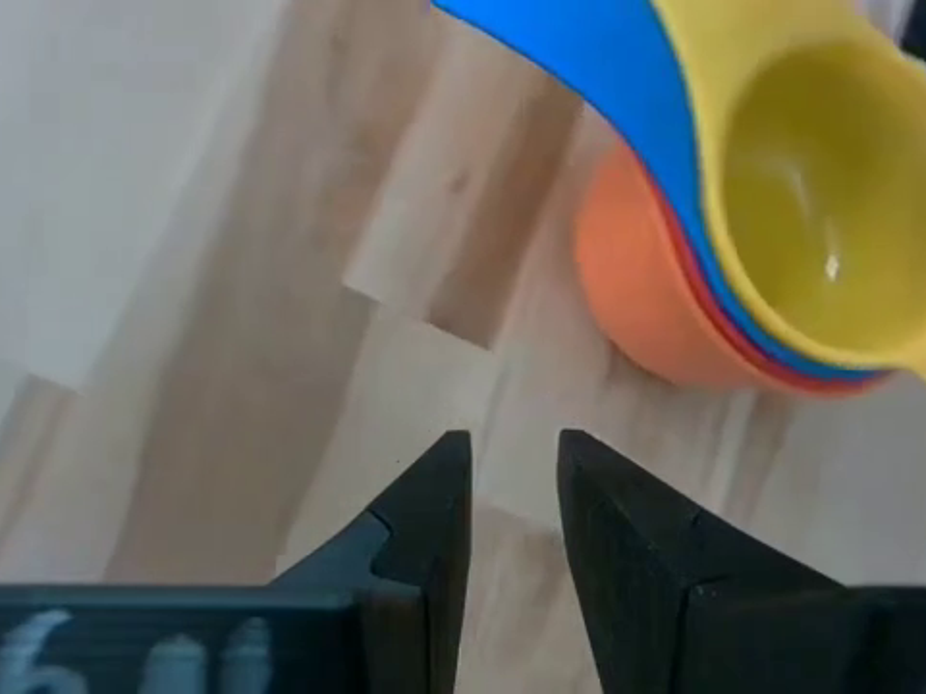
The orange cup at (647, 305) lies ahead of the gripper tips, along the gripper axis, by 2.0 in.
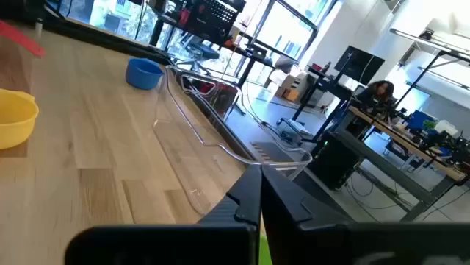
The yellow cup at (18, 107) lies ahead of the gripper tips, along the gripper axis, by 6.6 in.
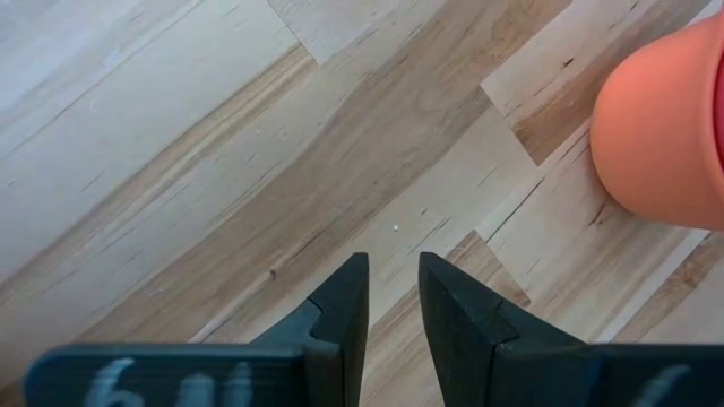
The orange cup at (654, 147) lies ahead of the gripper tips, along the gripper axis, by 1.1 in.
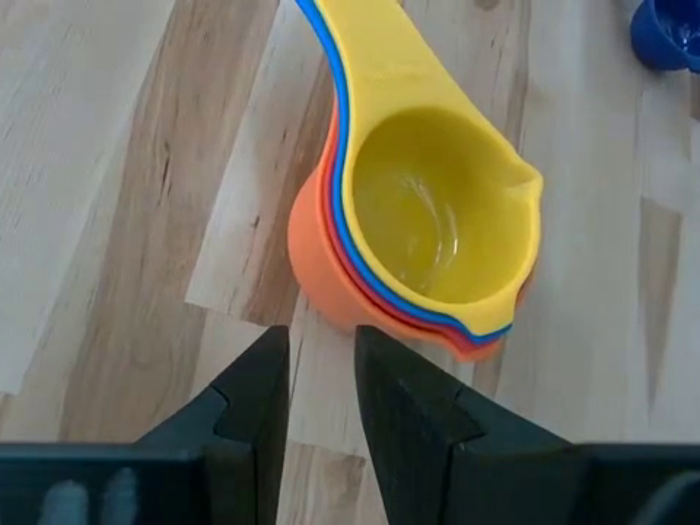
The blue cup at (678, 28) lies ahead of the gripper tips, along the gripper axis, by 8.6 in.
